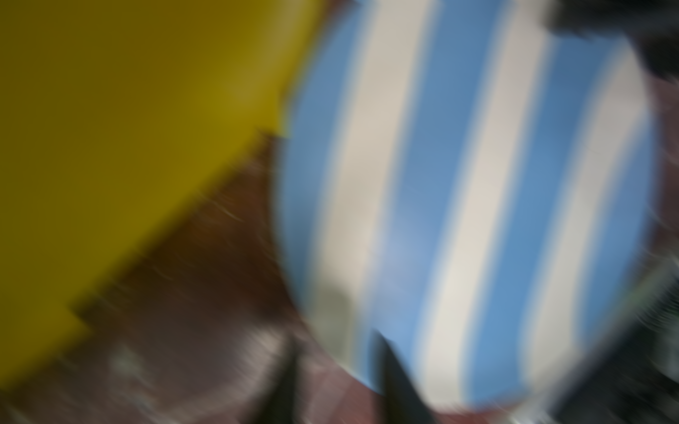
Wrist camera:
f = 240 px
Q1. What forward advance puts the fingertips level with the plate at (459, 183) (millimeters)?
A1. 45

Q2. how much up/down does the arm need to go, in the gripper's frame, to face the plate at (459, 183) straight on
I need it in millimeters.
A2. up: 48

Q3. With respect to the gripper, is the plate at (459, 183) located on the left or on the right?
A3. right

